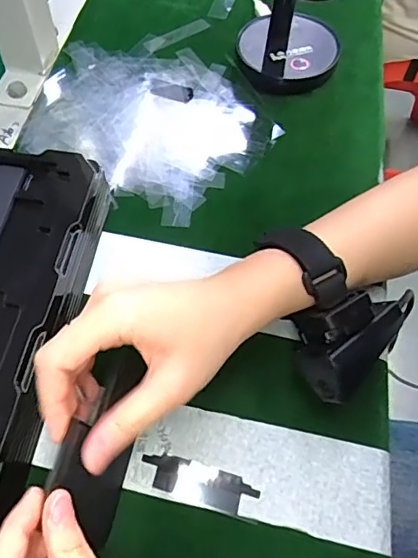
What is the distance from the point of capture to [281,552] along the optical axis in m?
0.293

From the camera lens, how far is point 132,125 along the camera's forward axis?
16.72 inches

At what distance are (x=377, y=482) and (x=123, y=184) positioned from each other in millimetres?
265

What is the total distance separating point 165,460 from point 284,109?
1.012 ft

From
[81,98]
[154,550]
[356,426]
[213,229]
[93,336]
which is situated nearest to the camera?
[93,336]

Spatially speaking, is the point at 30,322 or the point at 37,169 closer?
the point at 30,322

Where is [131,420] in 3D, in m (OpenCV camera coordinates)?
(-0.038, 0.068, 0.255)

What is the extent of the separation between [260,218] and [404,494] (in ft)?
0.834

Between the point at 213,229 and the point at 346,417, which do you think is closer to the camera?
the point at 346,417

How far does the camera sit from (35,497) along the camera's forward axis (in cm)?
23.5

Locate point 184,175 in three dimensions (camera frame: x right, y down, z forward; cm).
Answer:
(-2.0, -8.4, 40.7)

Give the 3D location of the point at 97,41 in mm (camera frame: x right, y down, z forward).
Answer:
(-110, -235, 480)

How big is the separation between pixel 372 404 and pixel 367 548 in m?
0.076

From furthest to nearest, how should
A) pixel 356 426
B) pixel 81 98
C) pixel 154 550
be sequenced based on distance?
pixel 81 98 → pixel 356 426 → pixel 154 550

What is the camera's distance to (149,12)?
1.703ft

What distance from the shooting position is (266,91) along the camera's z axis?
0.457 metres

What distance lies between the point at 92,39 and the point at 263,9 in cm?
17.3

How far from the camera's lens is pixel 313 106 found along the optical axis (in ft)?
1.490

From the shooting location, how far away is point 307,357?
0.303 metres

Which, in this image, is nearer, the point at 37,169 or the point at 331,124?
the point at 37,169

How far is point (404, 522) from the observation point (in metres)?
0.440

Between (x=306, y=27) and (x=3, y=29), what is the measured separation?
281 millimetres

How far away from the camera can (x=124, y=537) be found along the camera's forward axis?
291 mm
